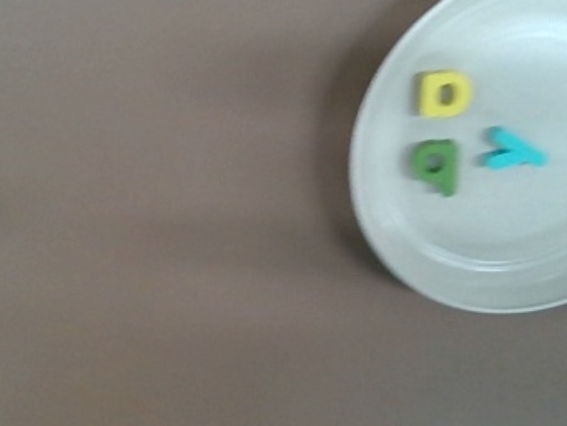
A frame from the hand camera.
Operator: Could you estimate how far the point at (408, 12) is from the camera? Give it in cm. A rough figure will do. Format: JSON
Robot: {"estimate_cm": 34}
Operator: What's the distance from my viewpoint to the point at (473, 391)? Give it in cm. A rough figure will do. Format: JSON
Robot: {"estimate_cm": 45}
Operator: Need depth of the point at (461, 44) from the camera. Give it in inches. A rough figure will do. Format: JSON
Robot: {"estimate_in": 14}
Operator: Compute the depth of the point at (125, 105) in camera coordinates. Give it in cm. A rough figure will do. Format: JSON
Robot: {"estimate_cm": 35}
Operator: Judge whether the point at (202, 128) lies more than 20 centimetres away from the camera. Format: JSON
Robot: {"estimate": true}
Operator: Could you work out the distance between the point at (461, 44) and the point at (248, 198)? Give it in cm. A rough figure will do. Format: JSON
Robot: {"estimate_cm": 14}
